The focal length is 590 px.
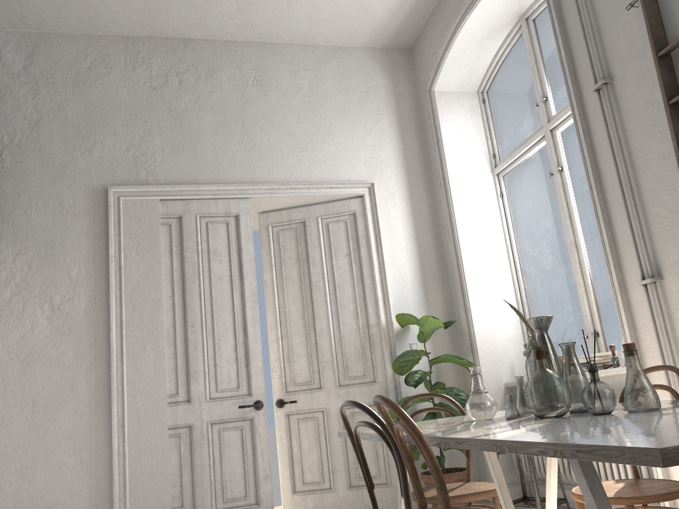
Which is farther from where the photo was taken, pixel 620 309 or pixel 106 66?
pixel 106 66

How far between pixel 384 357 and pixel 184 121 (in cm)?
280

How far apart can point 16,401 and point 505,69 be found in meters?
4.93

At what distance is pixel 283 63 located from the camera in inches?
227

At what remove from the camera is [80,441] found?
14.7 feet

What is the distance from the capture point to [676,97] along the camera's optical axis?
2.79m

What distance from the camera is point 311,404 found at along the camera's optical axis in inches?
206

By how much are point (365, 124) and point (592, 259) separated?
255cm

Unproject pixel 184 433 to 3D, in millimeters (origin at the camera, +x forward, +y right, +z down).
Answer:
(4707, -1239, 1390)

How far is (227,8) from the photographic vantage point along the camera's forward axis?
5.26m

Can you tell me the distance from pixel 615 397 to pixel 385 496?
3492mm

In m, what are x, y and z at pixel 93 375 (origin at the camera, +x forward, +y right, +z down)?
(4.63, -1.94, 0.91)

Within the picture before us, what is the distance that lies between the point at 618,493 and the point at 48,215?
4.53 metres

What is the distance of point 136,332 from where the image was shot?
4.79 metres

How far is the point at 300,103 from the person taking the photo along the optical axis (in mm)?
5691

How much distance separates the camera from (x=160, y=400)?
4690 millimetres

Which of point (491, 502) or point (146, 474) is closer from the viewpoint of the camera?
point (146, 474)

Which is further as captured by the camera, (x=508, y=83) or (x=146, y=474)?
(x=508, y=83)

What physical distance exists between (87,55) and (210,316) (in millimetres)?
2631

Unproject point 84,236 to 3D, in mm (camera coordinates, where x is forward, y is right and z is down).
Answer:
(4889, -2120, -188)

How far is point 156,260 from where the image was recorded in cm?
497

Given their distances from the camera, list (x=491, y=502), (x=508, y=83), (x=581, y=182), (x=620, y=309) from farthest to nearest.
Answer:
(x=508, y=83)
(x=491, y=502)
(x=581, y=182)
(x=620, y=309)

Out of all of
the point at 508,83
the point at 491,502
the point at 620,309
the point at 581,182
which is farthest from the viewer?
the point at 508,83
